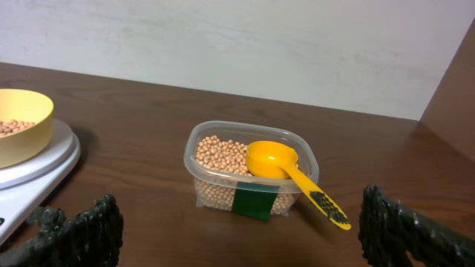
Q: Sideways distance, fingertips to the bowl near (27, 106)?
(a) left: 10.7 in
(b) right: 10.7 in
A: a
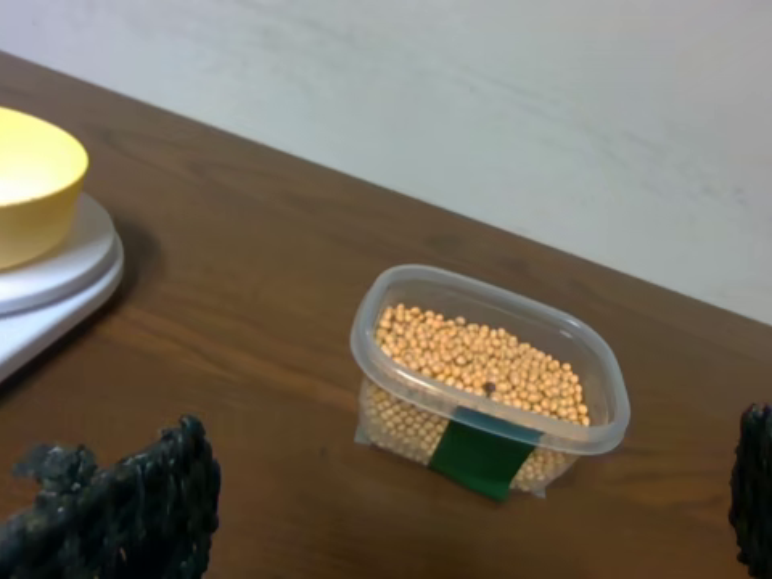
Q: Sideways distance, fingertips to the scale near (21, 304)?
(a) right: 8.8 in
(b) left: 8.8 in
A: b
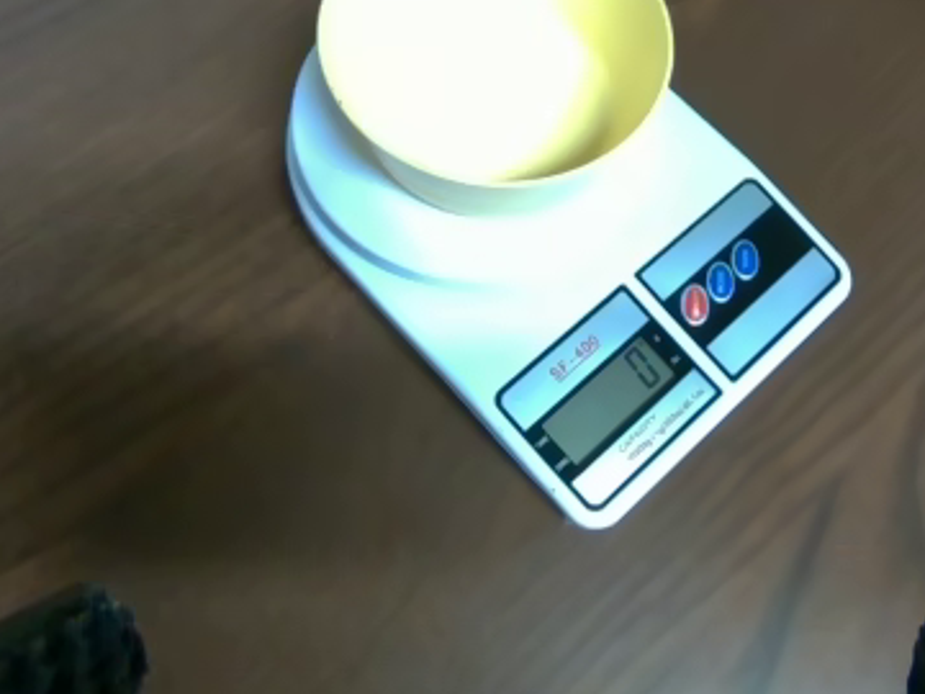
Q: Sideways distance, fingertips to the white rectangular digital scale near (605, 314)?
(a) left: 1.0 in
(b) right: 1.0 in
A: b
